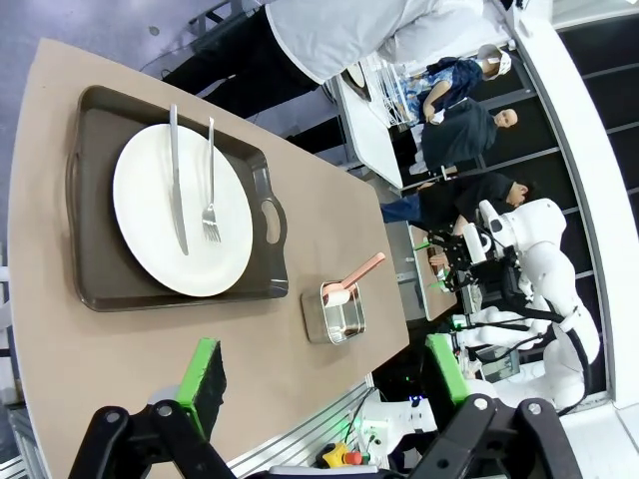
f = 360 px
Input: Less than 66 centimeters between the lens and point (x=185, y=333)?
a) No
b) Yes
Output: b)
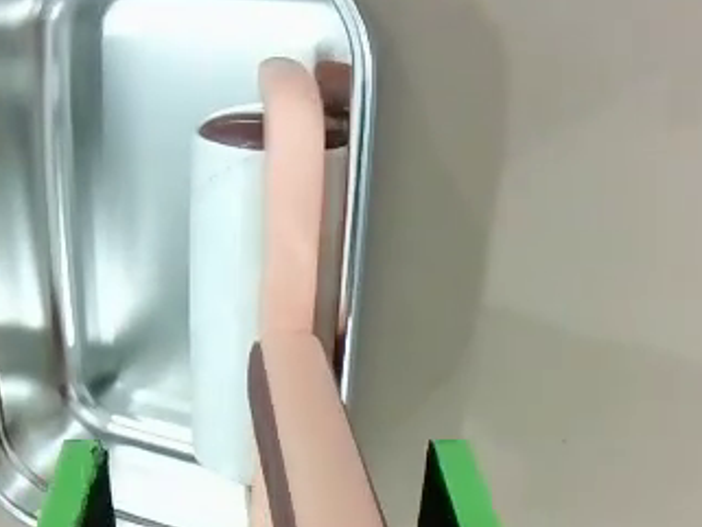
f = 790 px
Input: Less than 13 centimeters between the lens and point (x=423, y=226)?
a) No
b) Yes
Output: a)
